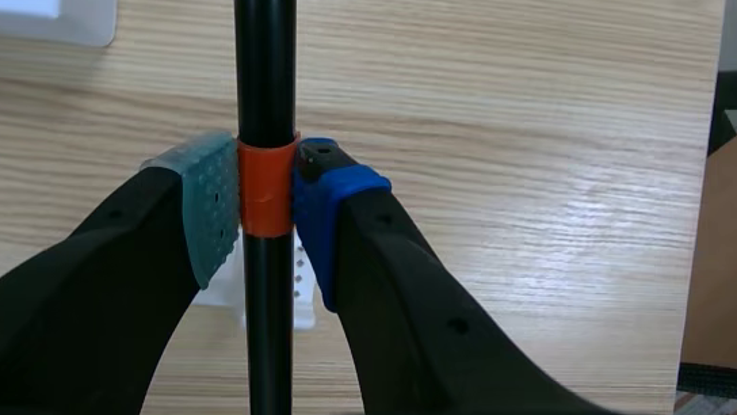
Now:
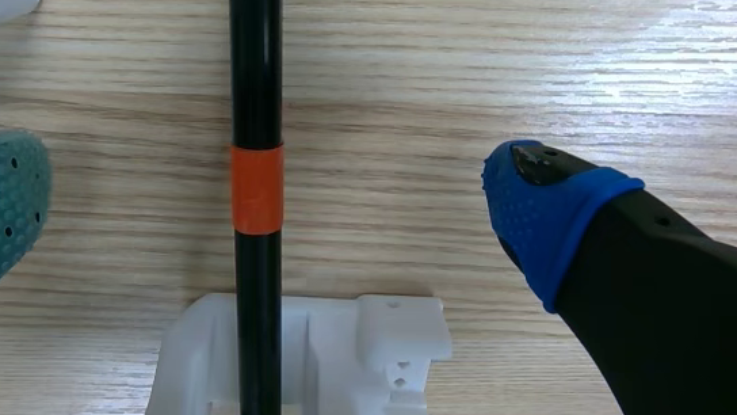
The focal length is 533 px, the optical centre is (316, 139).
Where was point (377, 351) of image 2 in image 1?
hidden
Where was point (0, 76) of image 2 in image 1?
[80, 79]
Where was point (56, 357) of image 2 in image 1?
hidden
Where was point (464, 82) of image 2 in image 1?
[327, 96]
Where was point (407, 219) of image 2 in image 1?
hidden
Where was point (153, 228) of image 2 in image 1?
hidden
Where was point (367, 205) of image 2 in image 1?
hidden
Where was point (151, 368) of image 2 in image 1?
hidden
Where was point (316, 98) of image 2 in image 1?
hidden
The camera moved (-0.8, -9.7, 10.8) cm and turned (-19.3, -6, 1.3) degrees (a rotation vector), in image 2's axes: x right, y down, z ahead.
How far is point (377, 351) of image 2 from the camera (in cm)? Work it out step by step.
Same point in image 1: hidden, so can't triangulate
Depth ≈ 14.9 cm
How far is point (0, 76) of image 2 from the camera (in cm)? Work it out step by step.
Same point in image 1: (80, 79)
Lens distortion: small
Without the rotation = (80, 79) rotated by (19.3, 6, -1.3) degrees = (122, -106)
Shift in y = -106 - 76 = -182 px
Pixels from centre = -106 - 139 = -245 px
Depth = (focal length × move down - pixels from centre × move ahead) / shift = (533 × (-9.7) - (-245) × 10.8) / (-182) = (-5170.1 - (-2646)) / (-182) = -2524.1 / (-182) = 13.9 cm
